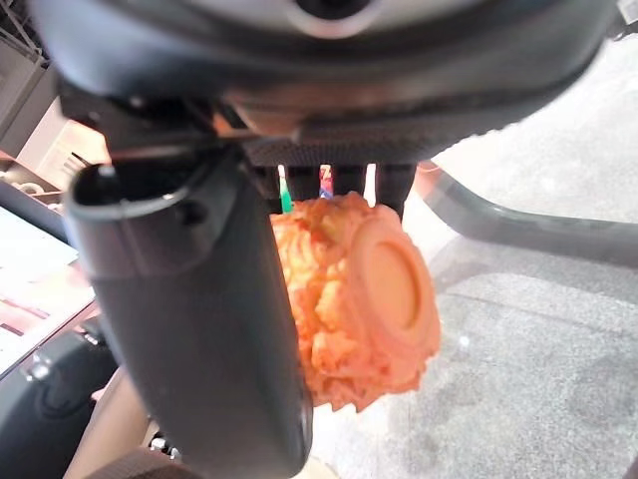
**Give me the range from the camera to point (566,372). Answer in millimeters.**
442 millimeters

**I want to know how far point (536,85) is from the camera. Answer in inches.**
1.9 inches

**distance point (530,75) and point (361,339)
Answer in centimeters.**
7.5 centimeters

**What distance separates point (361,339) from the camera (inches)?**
3.7 inches

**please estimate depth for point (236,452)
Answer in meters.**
0.069 meters

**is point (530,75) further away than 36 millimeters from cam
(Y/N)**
Y

